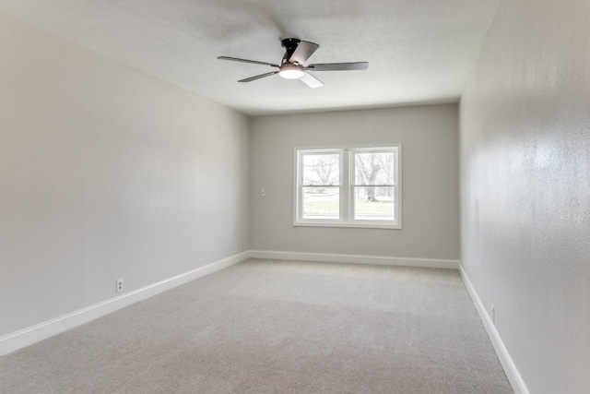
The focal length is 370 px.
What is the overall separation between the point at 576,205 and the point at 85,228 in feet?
12.4

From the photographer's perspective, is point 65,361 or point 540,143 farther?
point 65,361

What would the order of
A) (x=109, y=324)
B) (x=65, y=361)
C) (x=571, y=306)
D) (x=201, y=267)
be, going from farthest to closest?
(x=201, y=267), (x=109, y=324), (x=65, y=361), (x=571, y=306)

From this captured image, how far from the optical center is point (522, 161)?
2115 millimetres

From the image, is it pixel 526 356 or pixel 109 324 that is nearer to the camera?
pixel 526 356

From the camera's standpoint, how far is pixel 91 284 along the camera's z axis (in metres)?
3.61

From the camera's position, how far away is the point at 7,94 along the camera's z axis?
2.90 m

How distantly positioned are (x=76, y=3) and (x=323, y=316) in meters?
3.39

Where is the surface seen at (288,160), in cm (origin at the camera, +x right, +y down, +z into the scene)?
(-13, -69, 685)

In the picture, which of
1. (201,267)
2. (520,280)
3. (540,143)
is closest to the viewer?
(540,143)

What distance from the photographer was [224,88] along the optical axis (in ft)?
16.4

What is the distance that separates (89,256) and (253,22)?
269cm

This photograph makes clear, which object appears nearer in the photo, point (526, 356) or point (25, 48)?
point (526, 356)

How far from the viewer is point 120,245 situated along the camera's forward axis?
3969 mm

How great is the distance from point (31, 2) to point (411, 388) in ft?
12.5

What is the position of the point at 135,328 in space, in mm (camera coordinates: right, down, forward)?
(-1443, 1197, 3320)

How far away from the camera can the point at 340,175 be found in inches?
263

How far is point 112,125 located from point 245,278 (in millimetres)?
2675

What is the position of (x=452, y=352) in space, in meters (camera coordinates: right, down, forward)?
(1.21, 1.20, 2.82)

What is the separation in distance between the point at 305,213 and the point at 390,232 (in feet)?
5.18

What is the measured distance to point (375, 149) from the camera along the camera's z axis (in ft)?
21.2

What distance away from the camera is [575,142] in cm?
140

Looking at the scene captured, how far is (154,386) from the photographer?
232 cm
